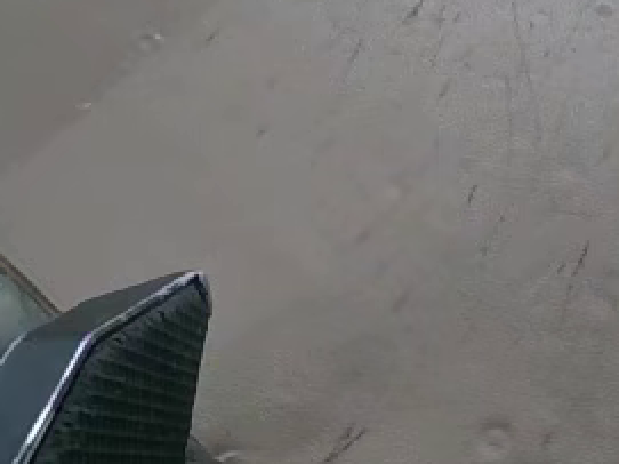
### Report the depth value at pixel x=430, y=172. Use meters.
The depth is 0.155 m.

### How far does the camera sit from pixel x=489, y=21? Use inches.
Roughly 6.6 in.

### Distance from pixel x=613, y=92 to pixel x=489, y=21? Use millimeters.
Close to 28 mm.

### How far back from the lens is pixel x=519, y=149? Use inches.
Maybe 6.0 in.

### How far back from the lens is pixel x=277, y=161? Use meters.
Looks like 0.163 m.

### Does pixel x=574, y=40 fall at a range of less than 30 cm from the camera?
yes

